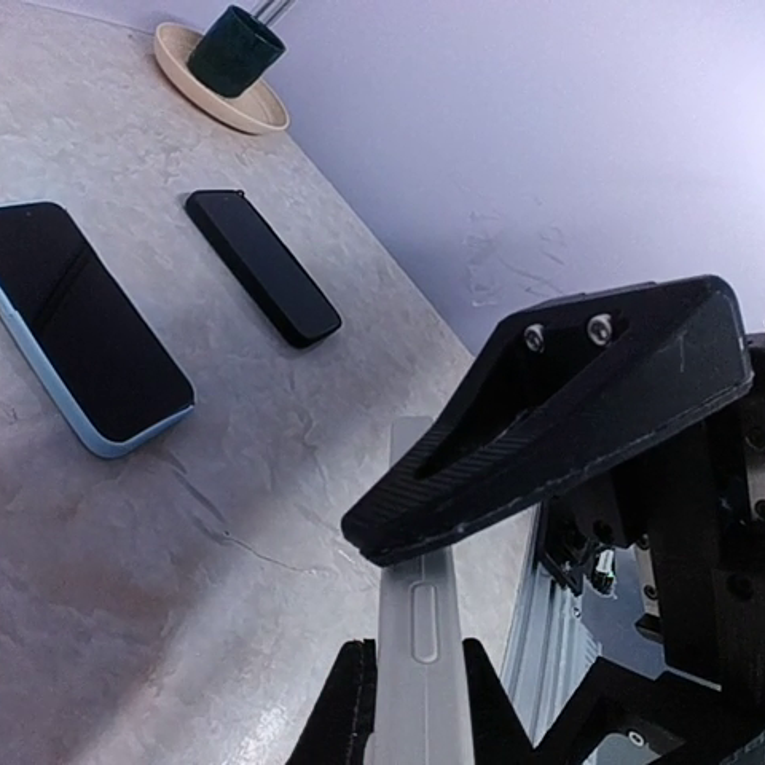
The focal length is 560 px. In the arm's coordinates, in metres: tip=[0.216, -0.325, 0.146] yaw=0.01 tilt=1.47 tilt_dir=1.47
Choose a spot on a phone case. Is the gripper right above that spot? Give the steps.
Phone case: pixel (86, 431)
Spot straight below the gripper: (408, 661)
Error right in the image: about -0.065 m
Error up in the image: about 0.119 m
Image right, in the arm's axes = (cos(yaw), sin(yaw)) = (cos(0.01), sin(0.01)) = (1.000, 0.010)
Image up, in the arm's axes = (-sin(yaw), cos(yaw)) = (-0.010, 1.000)
Move = error right * image right + error up * image up = -0.065 * (1.000, 0.010) + 0.119 * (-0.010, 1.000) = (-0.066, 0.118) m
Goal = tip + move = (0.216, -0.325) + (-0.066, 0.118) = (0.150, -0.207) m
Length of the move = sqrt((-0.066)^2 + 0.118^2) = 0.135 m
Lined up (within 0.02 m)? 0.135 >= 0.02, so no
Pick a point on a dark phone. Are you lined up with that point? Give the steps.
Dark phone: pixel (278, 282)
Spot straight below the gripper: (408, 661)
Error right in the image: about -0.010 m
Error up in the image: about 0.335 m
Image right, in the arm's axes = (cos(yaw), sin(yaw)) = (cos(0.01), sin(0.01)) = (1.000, 0.010)
Image up, in the arm's axes = (-sin(yaw), cos(yaw)) = (-0.010, 1.000)
Move = error right * image right + error up * image up = -0.010 * (1.000, 0.010) + 0.335 * (-0.010, 1.000) = (-0.013, 0.335) m
Goal = tip + move = (0.216, -0.325) + (-0.013, 0.335) = (0.203, 0.010) m
Length of the move = sqrt((-0.013)^2 + 0.335^2) = 0.335 m
Lined up (within 0.02 m)? 0.335 >= 0.02, so no
